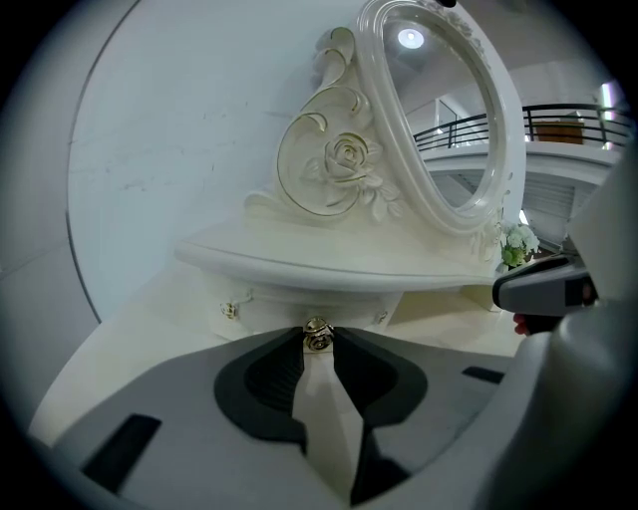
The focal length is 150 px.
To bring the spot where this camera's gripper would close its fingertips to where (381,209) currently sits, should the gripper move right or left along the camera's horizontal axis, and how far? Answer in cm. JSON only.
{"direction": "right", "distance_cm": 8.6}

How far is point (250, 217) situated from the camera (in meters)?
0.181

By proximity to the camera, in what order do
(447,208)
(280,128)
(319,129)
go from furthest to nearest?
(447,208), (280,128), (319,129)

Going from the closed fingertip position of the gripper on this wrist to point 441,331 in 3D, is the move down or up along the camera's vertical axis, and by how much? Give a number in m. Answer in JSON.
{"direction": "down", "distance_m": 0.078}

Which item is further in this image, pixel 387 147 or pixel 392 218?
pixel 392 218

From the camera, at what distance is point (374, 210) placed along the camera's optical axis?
0.213 meters

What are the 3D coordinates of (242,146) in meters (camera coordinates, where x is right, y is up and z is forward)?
(-0.116, 0.165, 0.185)

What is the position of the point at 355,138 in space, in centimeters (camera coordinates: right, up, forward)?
(4.5, 14.7, 16.0)

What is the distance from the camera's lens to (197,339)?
0.151 metres

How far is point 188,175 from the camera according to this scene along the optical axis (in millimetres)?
180

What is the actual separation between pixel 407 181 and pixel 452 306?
0.254 metres

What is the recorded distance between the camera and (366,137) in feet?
0.556

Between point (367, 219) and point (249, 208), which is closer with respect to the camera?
point (249, 208)

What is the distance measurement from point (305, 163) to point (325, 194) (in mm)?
46

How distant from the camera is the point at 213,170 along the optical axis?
7.39 inches

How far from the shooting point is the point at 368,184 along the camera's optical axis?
0.195 m

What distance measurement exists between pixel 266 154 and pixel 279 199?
9.1 cm

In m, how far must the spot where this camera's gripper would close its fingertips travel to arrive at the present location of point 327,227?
0.132

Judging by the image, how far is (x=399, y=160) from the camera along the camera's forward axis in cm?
18.0

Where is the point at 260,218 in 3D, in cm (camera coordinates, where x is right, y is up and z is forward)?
(-7.4, 4.6, 18.1)

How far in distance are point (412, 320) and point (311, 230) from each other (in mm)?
208

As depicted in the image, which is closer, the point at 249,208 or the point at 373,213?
the point at 249,208

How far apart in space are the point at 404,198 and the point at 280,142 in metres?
0.197

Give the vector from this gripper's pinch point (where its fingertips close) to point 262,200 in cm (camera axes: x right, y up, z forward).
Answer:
(-7.8, 12.1, 6.3)

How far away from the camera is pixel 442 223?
0.233 metres

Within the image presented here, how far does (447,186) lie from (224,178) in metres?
0.411

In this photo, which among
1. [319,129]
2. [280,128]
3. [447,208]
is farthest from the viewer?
[447,208]
